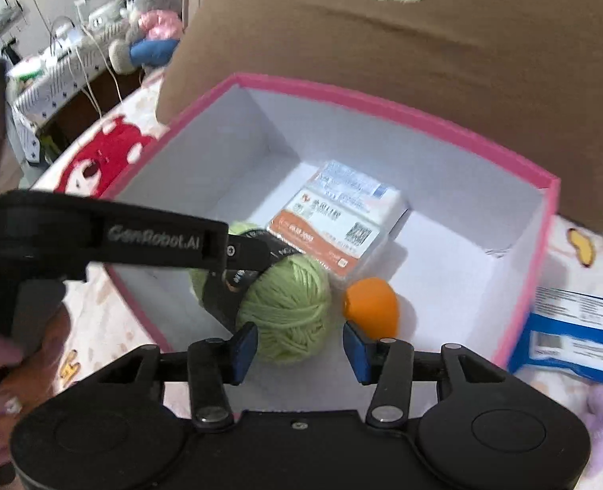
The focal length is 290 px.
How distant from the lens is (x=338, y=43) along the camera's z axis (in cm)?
23.5

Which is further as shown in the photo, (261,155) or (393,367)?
(261,155)

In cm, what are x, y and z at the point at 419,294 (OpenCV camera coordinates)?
(8.6, 3.5, 20.6)

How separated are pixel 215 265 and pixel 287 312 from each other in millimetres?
62

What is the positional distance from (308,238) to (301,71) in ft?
0.566

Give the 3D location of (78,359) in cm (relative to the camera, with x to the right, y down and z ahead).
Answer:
(-26.0, 12.7, 25.8)

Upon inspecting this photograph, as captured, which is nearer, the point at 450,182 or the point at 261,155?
the point at 450,182

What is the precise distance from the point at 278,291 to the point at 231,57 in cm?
29.8

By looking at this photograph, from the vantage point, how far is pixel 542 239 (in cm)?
11.4

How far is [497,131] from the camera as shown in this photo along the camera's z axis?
190 mm

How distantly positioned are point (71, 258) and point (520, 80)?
0.287 metres

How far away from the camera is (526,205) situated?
146mm

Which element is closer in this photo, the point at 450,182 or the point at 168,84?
the point at 450,182

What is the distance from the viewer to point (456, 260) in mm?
211

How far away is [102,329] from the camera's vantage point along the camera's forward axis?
270 millimetres

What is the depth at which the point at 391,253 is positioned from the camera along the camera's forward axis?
227mm

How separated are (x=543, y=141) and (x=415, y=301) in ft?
0.556

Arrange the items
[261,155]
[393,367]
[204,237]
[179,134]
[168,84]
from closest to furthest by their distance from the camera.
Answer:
[393,367] < [204,237] < [179,134] < [261,155] < [168,84]

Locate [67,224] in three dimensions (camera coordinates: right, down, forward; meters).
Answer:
(-0.077, -0.008, 0.076)

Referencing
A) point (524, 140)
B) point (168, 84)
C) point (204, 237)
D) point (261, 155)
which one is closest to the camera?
point (204, 237)

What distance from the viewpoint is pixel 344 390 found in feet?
0.620

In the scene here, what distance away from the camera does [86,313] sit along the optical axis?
28.8 cm

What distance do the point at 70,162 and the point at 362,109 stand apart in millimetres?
539
